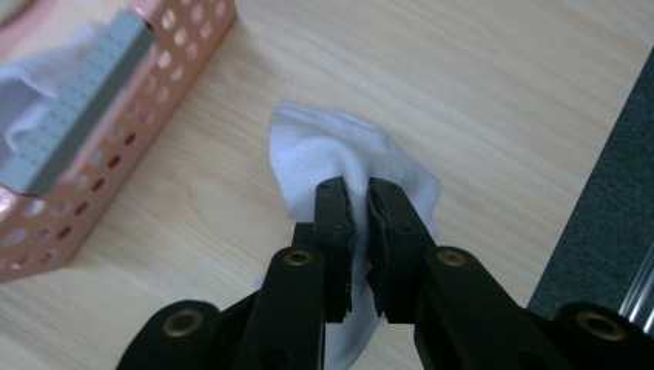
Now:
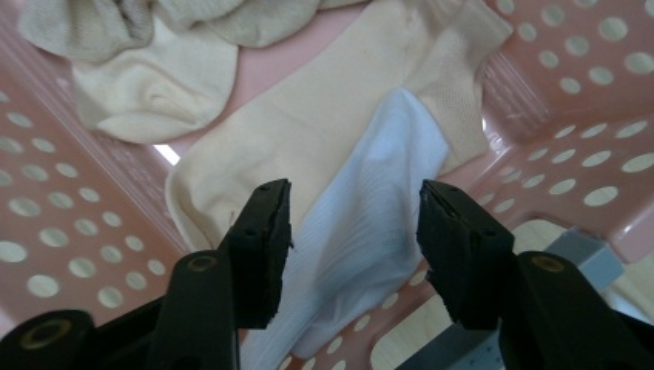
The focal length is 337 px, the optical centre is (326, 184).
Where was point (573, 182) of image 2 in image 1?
[174, 13]
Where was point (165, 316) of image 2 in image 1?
on the gripper
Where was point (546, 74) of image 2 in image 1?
out of view
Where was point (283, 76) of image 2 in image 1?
[22, 43]
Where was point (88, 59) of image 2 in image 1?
out of view
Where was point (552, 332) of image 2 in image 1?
on the gripper
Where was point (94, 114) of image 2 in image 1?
out of view
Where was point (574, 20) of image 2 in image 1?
out of view
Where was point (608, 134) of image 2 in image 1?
out of view
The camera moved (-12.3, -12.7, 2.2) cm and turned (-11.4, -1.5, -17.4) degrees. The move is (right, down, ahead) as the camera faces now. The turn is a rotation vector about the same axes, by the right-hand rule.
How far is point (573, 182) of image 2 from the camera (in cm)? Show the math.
Same point in image 1: (174, 13)
Lens distortion: small
With the camera's turn undone = (174, 13) rotated by (11.4, 1.5, 17.4) degrees = (239, -123)
Shift in x = 239 − 573 = -334 px
Pixels from centre = 239 − 326 = -87 px
Depth = (focal length × move right − pixels from centre × move ahead) ÷ shift = (337 × (-12.3) − (-87) × 2.2) ÷ (-334) = (-4145.1 − (-191.4)) ÷ (-334) = -3953.7 ÷ (-334) = 11.8 cm
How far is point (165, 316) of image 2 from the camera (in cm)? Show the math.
Same point in image 1: it moves with the camera, so can't triangulate
Estimated depth ≈ 5.5 cm
